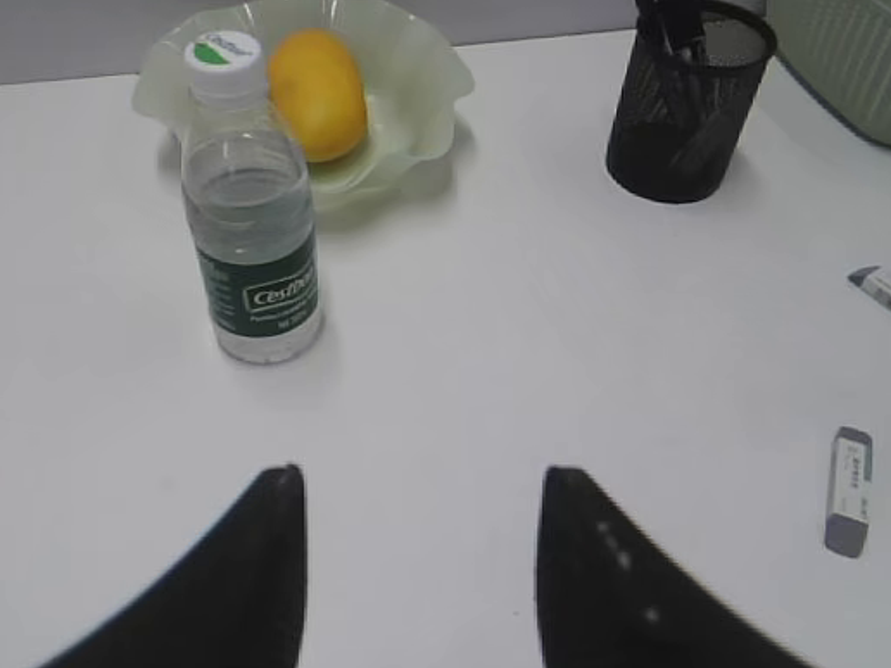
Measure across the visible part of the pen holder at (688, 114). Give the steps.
Physical size ≈ 12.0 cm
Edge pixels: (641, 196), (721, 1)
Apparent size = √((721 − 641)² + (196 − 1)²) = 211 px
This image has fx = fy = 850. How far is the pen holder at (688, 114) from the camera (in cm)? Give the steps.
Distance = focal length × physical size ÷ apparent size = 850 × 12.0 ÷ 211 = 48.3 cm
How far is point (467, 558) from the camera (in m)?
0.348
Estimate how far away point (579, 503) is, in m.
0.104
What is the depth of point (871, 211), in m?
0.522
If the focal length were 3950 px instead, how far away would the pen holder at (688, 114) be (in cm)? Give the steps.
Distance = focal length × physical size ÷ apparent size = 3950 × 12.0 ÷ 211 = 224.6 cm
